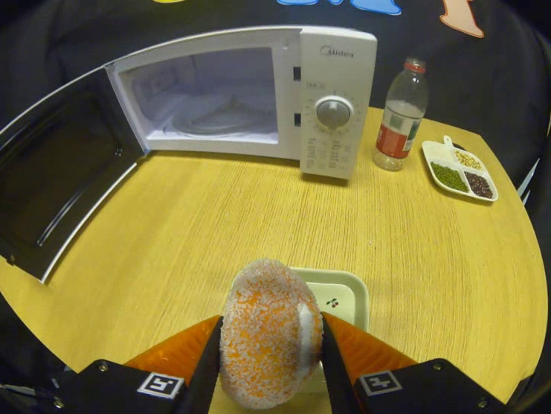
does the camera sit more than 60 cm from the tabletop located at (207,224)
No
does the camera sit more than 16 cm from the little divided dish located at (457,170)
Yes
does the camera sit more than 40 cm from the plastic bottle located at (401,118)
No
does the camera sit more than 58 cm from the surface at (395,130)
No
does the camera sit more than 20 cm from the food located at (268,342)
No
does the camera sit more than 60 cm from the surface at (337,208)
No
